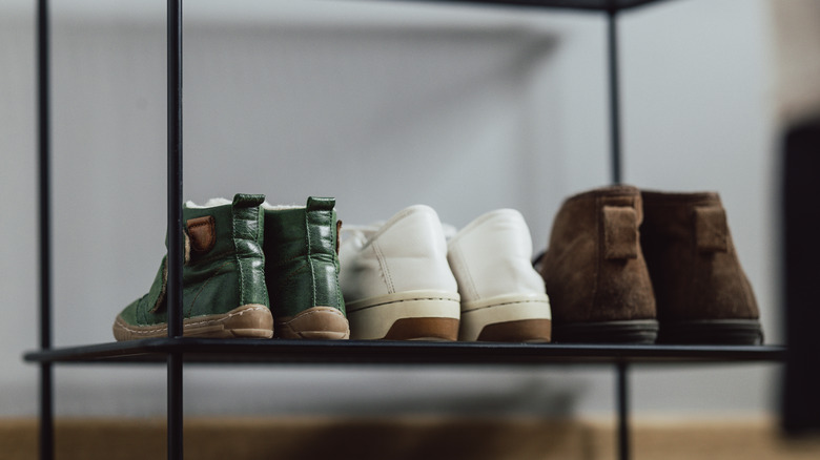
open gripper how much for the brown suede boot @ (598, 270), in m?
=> 0.1 m.
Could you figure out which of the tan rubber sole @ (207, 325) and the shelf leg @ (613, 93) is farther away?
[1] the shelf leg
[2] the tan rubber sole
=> 1
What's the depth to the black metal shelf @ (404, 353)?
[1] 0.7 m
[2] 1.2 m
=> 2
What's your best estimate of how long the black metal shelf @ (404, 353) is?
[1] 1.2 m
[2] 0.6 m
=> 2
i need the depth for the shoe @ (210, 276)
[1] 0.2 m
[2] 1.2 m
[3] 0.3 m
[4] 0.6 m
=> 2
